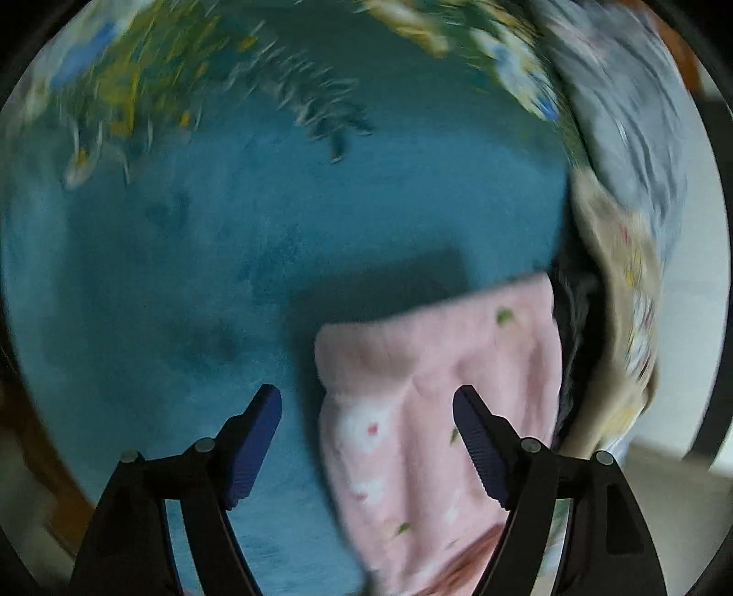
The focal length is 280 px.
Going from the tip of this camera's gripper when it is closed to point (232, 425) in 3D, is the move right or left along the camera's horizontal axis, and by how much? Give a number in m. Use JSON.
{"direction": "left", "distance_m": 0.045}

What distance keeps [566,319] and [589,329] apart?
0.196 ft

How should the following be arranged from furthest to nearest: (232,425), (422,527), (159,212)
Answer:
(422,527) → (159,212) → (232,425)

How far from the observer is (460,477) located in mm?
188

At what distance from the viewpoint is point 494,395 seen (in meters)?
0.192

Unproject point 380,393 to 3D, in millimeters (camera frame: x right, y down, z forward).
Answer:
(9, 44, 146)

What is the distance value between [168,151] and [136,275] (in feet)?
0.271

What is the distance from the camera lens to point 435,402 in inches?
6.82

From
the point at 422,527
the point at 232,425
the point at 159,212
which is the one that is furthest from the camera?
the point at 422,527

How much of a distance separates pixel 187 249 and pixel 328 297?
0.096 m

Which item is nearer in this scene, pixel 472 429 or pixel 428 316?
pixel 472 429

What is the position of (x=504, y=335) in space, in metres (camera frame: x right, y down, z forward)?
(0.104, 0.018, 0.190)

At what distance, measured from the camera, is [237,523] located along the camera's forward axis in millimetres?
155

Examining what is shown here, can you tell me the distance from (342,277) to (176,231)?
0.370 ft

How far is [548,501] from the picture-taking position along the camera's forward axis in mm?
46

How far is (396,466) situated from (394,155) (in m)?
0.227

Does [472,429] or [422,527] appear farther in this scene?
[422,527]

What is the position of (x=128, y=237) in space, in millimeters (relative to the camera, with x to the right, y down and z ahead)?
(-143, -45, 121)

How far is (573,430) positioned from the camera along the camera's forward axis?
0.248 meters

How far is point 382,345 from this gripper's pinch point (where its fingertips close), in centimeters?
2.4

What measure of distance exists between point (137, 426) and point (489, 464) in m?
0.197

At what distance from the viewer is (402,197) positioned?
0.201 m

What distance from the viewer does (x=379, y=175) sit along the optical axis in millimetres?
191

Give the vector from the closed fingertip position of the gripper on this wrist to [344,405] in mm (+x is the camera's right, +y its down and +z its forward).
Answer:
(-10, 15, 13)

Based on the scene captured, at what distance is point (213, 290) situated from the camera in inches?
5.91

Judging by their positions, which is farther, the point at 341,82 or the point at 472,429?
the point at 341,82

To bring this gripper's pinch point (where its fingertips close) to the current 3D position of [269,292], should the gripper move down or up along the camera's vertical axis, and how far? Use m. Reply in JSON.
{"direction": "up", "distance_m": 0.046}
